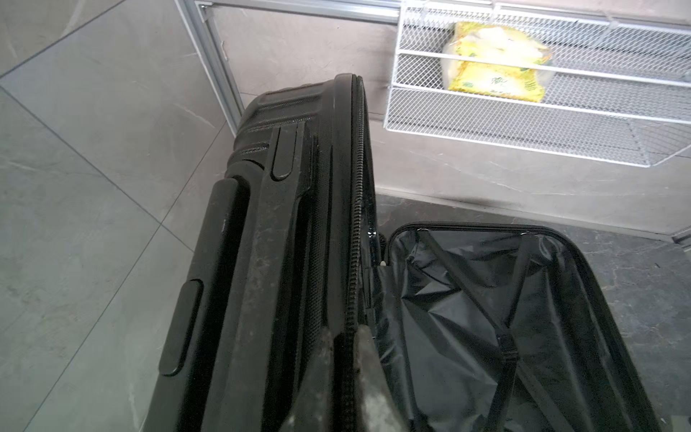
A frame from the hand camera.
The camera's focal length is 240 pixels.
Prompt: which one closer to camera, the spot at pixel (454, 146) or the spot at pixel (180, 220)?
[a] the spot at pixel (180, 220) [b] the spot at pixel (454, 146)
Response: a

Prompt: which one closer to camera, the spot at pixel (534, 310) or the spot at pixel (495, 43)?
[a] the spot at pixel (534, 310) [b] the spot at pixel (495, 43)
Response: b

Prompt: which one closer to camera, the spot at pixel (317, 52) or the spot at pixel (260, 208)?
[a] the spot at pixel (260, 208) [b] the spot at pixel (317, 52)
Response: a

